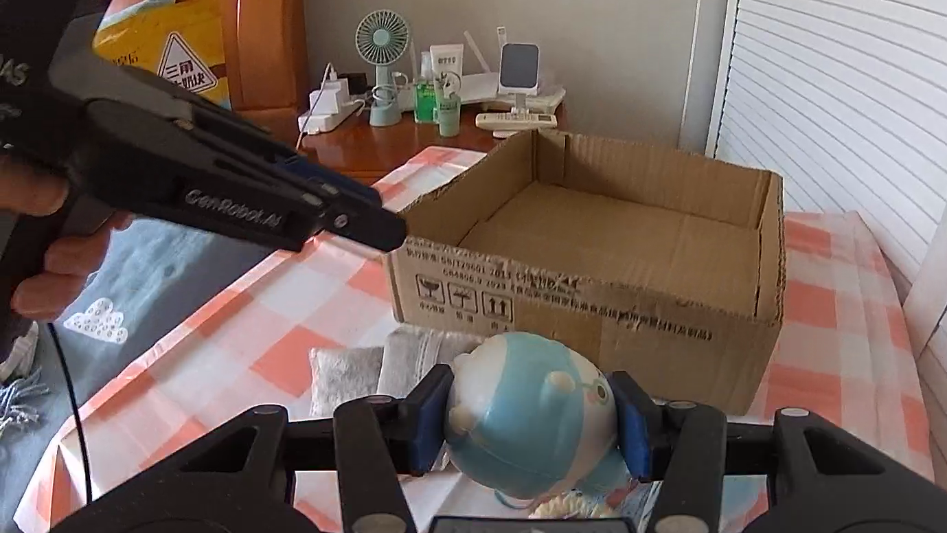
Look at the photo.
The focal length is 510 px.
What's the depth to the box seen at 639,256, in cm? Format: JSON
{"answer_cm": 42.7}

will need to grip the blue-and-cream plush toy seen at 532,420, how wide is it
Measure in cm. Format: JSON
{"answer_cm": 3.9}

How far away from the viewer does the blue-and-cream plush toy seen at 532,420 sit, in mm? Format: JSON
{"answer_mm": 107}

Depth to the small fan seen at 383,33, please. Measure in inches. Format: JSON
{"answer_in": 32.4}

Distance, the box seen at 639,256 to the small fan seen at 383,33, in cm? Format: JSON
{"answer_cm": 66.5}

